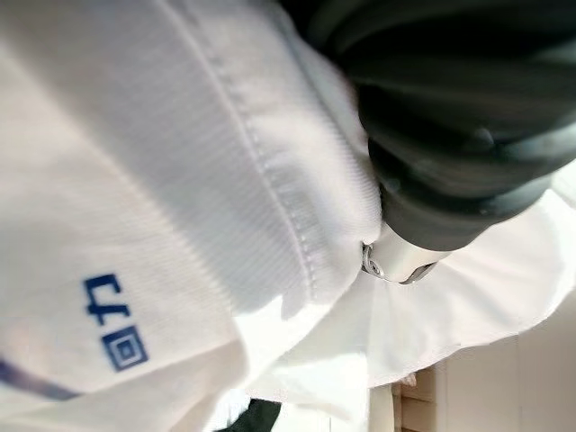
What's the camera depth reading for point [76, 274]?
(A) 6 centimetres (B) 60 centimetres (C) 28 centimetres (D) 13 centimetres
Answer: A
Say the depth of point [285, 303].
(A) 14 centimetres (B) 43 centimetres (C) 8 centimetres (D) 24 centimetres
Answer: C
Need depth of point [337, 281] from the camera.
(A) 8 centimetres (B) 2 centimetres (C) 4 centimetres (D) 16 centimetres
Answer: A
